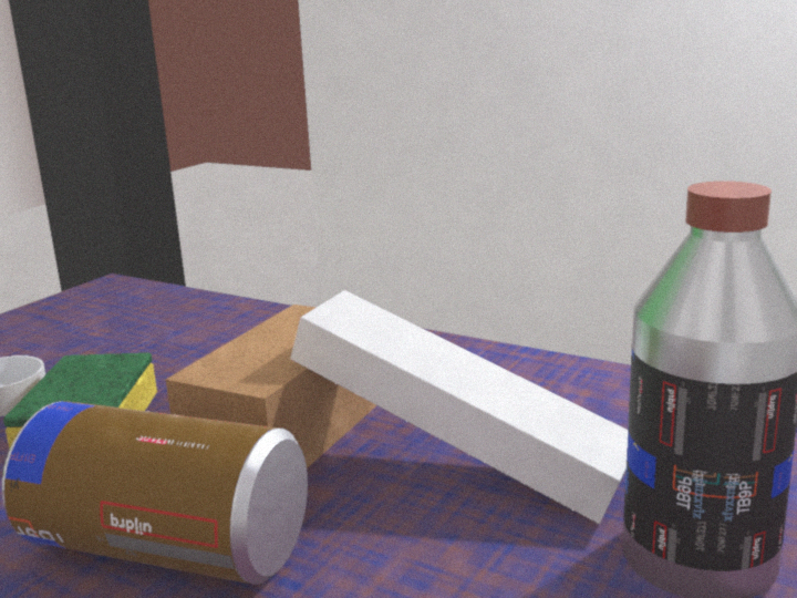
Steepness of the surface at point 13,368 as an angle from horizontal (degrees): 89
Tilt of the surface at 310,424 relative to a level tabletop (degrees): 90
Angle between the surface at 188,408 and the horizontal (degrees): 90
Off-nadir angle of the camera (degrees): 71
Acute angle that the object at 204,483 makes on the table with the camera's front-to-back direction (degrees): 70
